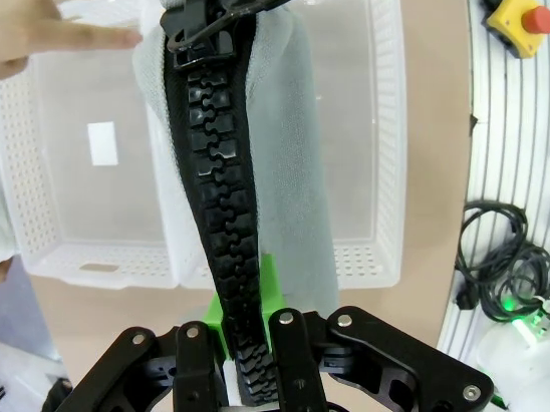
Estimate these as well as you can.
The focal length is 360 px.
Q: To centre the red button near x=537, y=21 in a zoomed-in view, which direction should the image itself be dragged, left or right?
[1] left
[2] right
A: 1
Q: Would cropping away the right half of this picture keep the red button near x=537, y=21 in view?
[1] no
[2] yes
A: 1
